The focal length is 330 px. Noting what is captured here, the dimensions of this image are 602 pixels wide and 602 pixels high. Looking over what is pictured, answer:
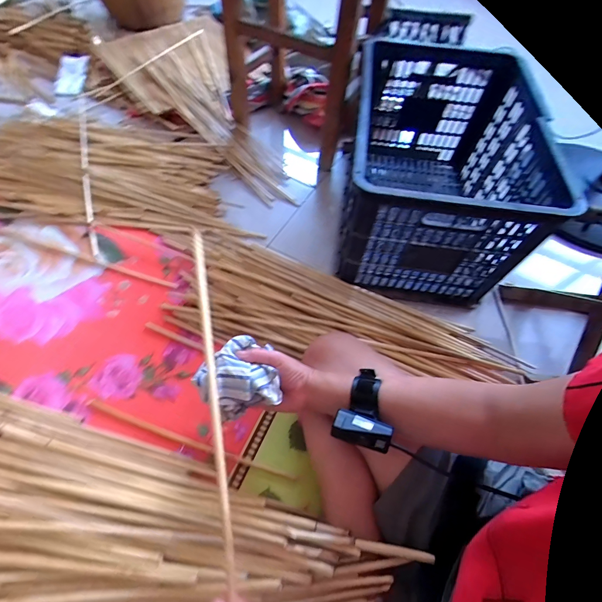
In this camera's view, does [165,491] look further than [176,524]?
Yes

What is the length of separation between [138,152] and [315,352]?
29.56 inches

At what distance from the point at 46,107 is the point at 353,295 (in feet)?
3.72

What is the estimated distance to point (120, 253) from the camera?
739 millimetres

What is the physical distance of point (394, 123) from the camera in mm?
849

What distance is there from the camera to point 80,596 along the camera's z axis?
0.41 meters

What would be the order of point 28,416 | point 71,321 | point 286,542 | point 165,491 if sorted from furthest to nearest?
1. point 71,321
2. point 28,416
3. point 165,491
4. point 286,542

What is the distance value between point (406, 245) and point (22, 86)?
53.95 inches

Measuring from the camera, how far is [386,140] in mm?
909

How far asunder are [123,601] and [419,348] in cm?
56.5

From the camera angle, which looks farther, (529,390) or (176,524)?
(176,524)

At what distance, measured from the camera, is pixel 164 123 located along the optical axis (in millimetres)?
971

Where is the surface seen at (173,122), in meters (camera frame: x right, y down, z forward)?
(-0.387, -0.539, 1.002)

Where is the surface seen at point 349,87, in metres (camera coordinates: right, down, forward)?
(0.113, -0.493, 0.777)

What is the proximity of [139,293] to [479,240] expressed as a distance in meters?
0.65

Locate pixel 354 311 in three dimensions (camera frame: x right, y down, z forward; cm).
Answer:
(10.5, 2.1, 65.2)

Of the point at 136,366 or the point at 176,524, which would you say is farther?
the point at 136,366

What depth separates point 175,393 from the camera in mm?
590

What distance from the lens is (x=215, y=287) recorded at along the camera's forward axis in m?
0.68

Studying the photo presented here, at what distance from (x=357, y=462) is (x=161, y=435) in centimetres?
32.7

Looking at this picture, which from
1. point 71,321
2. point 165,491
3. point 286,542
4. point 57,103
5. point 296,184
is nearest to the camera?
point 286,542

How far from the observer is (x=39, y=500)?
0.46 meters

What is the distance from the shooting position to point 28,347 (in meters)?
0.62
